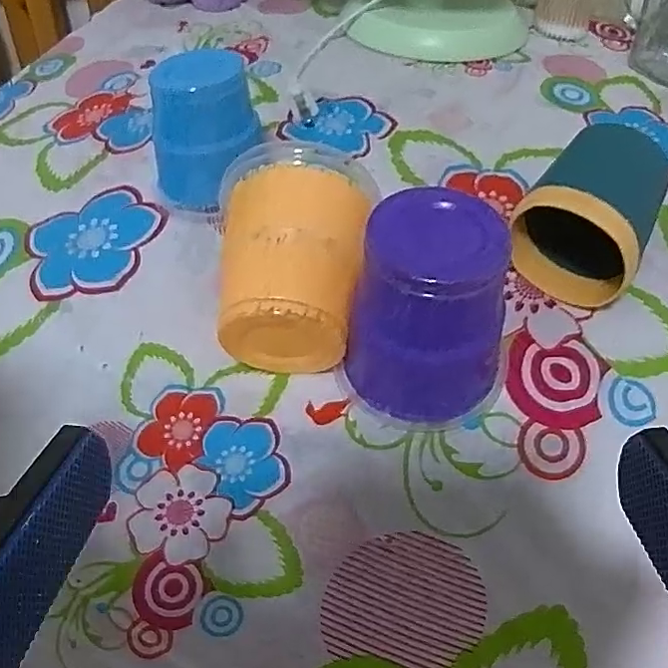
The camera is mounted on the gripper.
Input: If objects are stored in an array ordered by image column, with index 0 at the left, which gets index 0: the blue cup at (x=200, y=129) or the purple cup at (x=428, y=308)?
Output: the blue cup
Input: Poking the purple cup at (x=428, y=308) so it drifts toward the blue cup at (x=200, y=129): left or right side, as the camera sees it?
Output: right
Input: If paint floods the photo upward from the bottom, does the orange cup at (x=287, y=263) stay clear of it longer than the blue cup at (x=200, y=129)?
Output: no
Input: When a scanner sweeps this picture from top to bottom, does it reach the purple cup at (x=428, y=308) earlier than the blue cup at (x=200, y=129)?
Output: no
